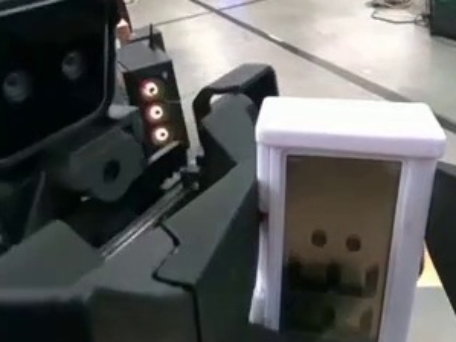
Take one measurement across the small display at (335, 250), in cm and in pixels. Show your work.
Actual span ≈ 2.1 cm
Endpoints: (283, 246), (388, 255)
Apparent span = √((388 − 283)² + (255 − 246)²) = 105 px
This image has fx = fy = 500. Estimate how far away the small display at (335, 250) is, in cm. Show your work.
Depth = focal length × actual span ÷ apparent span = 500 × 2.1 ÷ 105 = 10.0 cm
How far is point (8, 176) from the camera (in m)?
0.141
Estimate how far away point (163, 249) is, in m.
0.066
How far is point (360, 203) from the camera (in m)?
0.095
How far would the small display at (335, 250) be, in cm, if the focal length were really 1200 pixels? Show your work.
Depth = focal length × actual span ÷ apparent span = 1200 × 2.1 ÷ 105 = 24.0 cm
